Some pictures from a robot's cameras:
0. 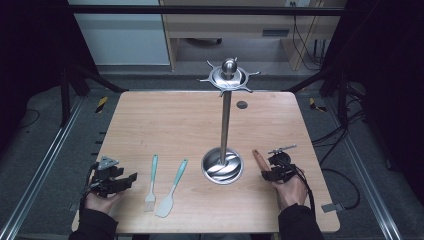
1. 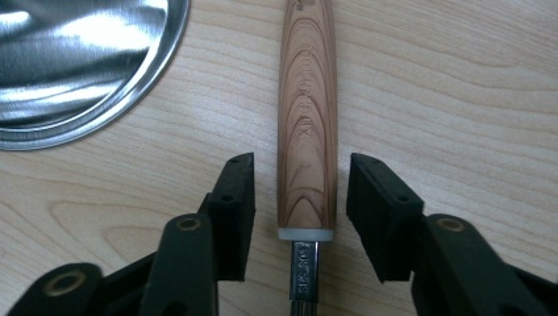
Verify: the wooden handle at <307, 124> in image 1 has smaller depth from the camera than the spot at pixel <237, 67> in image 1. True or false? True
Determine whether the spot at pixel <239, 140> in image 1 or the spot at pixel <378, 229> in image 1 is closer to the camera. The spot at pixel <378, 229> in image 1
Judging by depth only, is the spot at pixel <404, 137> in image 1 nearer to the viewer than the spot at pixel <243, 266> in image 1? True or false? False
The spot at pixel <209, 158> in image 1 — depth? Approximately 12.4 cm
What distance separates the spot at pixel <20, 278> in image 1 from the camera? Approximately 12.0 cm
